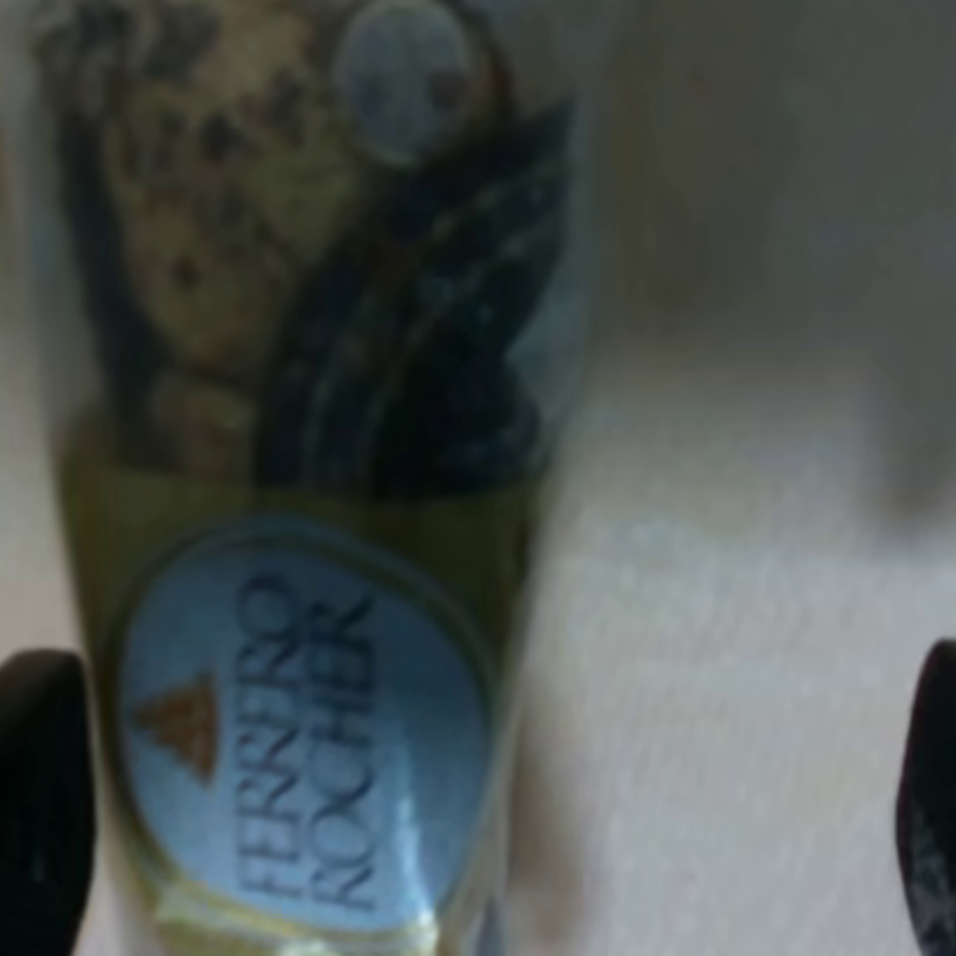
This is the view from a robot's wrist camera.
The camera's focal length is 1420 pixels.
Question: image from the wrist: is it up or down to get on the packet
Tell me briefly.
Answer: To point right at the packet, the image-frame shift for the gripper is up.

Question: 20 millimetres forward along the gripper axis — would that still leave it short of the packet?
Answer: No.

Question: Where's the packet relative to the claw, left or right? Tell me briefly.
Answer: To reach the packet, the hand has to go left.

